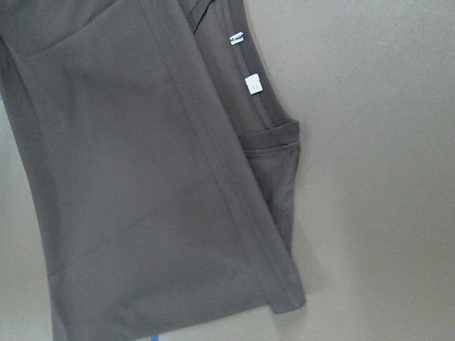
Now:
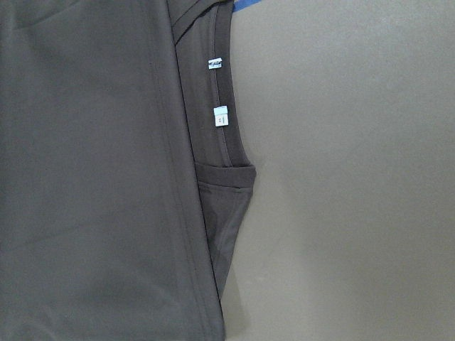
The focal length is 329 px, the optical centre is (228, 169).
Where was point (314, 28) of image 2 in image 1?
out of view
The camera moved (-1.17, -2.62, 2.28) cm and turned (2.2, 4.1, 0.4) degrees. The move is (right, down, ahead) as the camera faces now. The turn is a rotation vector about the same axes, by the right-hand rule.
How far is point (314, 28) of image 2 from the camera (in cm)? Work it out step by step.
Match in image 1: out of view, so can't triangulate
Estimated depth ≈ 28.9 cm
